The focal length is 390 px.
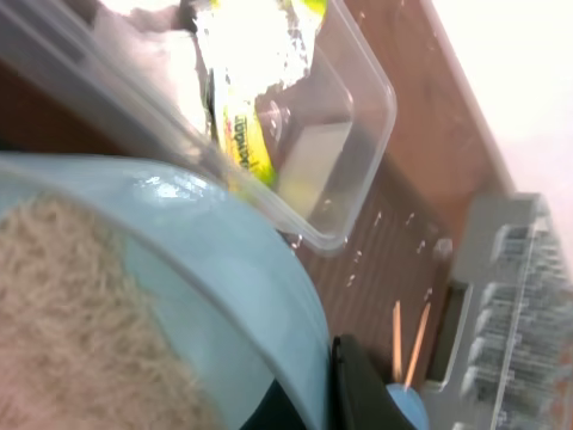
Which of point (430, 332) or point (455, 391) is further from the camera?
point (430, 332)

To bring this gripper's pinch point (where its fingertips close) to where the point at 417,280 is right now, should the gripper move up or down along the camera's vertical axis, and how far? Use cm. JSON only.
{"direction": "down", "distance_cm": 5.0}

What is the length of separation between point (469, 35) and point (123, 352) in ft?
1.90

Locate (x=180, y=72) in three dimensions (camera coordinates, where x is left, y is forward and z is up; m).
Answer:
(0.061, 0.235, 0.084)

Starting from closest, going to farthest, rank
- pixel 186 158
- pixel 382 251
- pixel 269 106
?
1. pixel 186 158
2. pixel 269 106
3. pixel 382 251

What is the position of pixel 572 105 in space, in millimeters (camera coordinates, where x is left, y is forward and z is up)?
(-428, 536, 164)

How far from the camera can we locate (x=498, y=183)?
69.0 centimetres

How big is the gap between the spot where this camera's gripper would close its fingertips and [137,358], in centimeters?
6.4

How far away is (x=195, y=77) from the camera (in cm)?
23.6

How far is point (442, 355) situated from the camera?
0.50 metres

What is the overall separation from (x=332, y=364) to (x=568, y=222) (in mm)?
910

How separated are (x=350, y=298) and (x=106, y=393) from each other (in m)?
0.29

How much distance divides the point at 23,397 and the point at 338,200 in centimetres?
18.3

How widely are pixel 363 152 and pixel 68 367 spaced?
20.6 cm

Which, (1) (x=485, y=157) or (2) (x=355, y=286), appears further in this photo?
(1) (x=485, y=157)

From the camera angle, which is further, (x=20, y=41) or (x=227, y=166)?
(x=227, y=166)

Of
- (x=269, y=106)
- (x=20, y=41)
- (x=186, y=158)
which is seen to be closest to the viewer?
(x=20, y=41)

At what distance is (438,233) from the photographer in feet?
1.70

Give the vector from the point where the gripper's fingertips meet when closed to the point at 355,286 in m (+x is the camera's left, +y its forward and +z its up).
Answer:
(-0.062, 0.302, -0.040)

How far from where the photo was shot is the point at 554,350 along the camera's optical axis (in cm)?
79.8

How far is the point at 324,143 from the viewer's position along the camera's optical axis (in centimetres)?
29.5

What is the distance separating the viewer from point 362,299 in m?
0.41

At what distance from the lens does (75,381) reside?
12.5 cm

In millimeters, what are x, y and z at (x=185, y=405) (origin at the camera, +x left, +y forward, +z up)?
(32, 126, -60)

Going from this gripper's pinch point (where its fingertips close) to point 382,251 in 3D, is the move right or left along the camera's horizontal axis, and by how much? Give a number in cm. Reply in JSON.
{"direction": "right", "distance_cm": 10.0}

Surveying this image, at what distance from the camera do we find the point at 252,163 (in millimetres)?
289

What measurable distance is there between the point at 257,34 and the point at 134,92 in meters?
0.08
